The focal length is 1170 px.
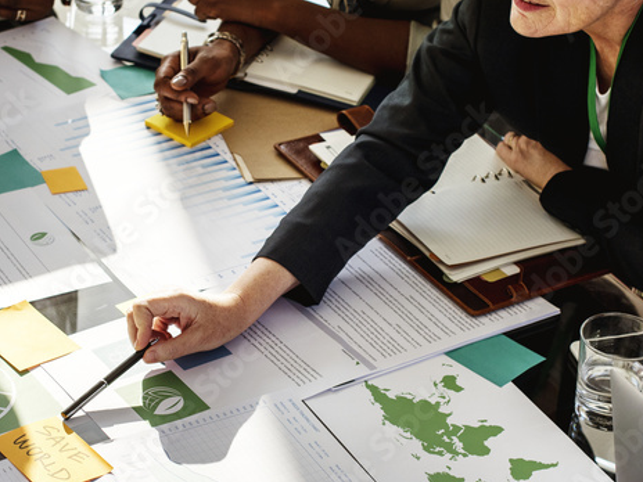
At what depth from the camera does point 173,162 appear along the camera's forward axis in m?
1.92

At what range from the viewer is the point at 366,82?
7.12ft

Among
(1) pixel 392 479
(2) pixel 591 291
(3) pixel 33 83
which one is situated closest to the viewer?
(1) pixel 392 479

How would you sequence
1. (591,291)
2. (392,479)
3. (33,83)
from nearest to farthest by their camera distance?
(392,479), (591,291), (33,83)

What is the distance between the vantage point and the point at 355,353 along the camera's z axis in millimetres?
1561

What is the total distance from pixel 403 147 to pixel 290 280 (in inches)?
13.5

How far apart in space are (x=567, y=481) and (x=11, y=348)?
71 centimetres

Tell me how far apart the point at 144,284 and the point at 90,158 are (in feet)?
1.17

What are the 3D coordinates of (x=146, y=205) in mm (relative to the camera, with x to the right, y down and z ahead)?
(-273, -55, 1804)

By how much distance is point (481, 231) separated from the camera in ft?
5.86

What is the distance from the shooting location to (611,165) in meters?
1.85

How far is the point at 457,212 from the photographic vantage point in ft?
6.00

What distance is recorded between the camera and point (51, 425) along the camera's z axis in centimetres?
137

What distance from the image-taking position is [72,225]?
5.70ft

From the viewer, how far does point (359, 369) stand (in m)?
1.53

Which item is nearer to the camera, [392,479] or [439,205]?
[392,479]

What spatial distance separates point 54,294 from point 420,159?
62cm

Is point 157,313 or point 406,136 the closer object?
point 157,313

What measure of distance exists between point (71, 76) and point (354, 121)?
52cm

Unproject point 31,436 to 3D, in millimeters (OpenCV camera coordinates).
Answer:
(-341, 230, 1355)

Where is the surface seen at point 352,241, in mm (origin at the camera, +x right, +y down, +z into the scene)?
(45, 1, 1725)

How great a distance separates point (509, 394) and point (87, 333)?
0.55 m

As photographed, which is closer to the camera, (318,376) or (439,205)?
(318,376)
